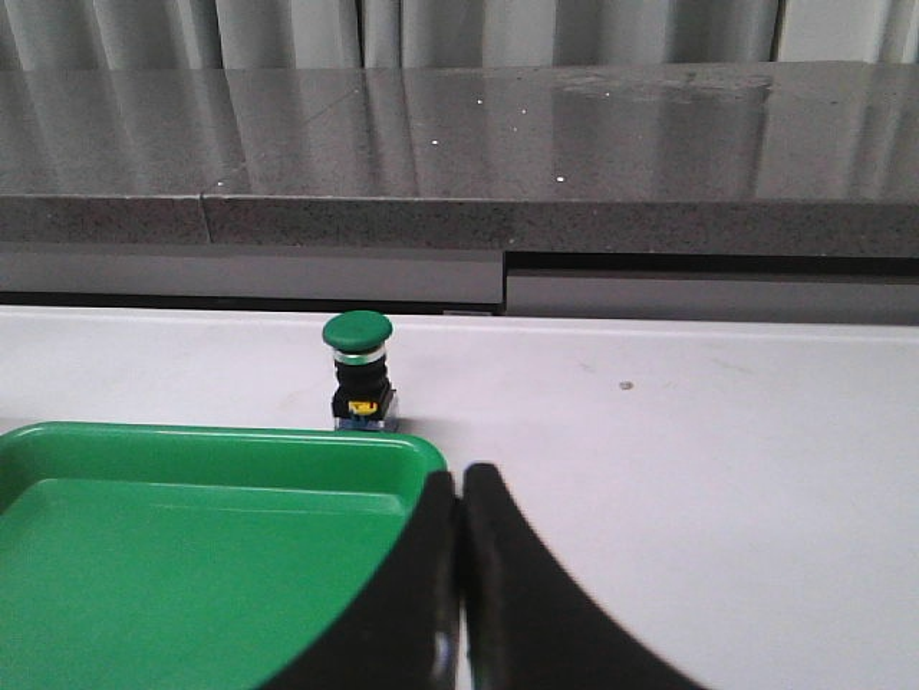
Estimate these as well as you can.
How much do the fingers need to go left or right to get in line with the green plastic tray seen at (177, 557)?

13.8 centimeters to the left

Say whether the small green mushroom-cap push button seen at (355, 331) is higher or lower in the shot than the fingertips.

higher

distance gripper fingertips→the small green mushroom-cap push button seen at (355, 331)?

27.3 centimeters

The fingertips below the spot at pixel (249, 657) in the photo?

no

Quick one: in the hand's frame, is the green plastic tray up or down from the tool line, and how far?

15.2 centimeters down

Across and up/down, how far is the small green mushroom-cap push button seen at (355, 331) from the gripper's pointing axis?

5.9 centimeters to the left, 6.5 centimeters down

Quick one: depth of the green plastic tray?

34.2 centimeters

